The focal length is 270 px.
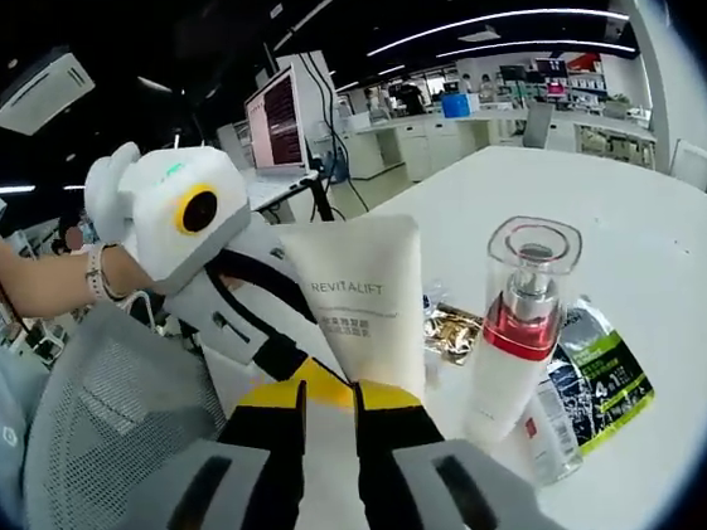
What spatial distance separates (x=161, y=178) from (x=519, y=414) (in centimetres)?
24.3

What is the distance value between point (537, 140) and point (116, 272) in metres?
2.146

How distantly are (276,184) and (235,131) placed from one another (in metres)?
4.853

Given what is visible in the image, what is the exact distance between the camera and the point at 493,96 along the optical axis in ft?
13.265

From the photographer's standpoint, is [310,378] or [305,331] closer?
[310,378]

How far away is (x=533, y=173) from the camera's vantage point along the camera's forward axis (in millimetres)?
563

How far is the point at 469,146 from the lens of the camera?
94.62 inches

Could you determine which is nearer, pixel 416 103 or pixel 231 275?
pixel 231 275

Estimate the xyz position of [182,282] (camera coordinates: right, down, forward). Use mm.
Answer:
(-96, 10, 127)

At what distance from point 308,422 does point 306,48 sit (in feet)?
17.228

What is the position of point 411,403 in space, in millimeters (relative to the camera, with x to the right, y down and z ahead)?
(22, 50, 85)

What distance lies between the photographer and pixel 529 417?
0.141 metres

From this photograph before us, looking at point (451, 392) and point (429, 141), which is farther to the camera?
point (429, 141)

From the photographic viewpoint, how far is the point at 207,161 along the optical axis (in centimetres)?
10.4

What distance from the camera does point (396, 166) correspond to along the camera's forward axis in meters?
3.836

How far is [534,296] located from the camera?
87 millimetres

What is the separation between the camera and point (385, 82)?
15.193 feet
